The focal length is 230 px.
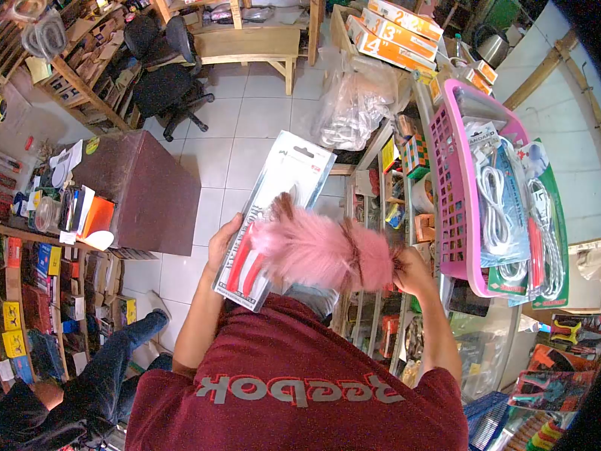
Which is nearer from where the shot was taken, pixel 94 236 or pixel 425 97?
pixel 425 97

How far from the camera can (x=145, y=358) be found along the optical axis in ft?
4.13

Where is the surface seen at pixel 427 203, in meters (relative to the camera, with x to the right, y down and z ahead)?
(0.373, -0.062, 0.598)

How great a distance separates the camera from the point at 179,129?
5.077ft

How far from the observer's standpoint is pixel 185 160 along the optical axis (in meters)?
1.56

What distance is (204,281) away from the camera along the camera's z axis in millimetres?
337

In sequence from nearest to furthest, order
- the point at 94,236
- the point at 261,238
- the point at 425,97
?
the point at 261,238
the point at 425,97
the point at 94,236

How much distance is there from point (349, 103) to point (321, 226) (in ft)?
1.77

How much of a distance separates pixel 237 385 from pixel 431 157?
55.9cm

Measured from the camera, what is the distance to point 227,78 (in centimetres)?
170.4

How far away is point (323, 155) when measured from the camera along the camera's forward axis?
0.972 ft

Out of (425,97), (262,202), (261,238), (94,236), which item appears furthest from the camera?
(94,236)

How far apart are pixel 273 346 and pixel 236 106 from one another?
1.89 meters

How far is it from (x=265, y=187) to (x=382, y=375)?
303 mm

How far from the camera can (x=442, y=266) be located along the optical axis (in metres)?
0.39

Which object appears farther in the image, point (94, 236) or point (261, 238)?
point (94, 236)

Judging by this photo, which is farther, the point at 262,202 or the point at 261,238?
the point at 262,202

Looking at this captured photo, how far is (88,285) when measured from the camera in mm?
1115

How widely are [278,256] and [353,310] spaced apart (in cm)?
102.4

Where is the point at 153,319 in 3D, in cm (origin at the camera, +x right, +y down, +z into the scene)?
(-92.1, 60.2, 115.4)

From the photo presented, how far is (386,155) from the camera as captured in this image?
2.883 feet

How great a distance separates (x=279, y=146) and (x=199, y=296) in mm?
261

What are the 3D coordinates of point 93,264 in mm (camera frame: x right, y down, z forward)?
(-1497, 289, 1147)
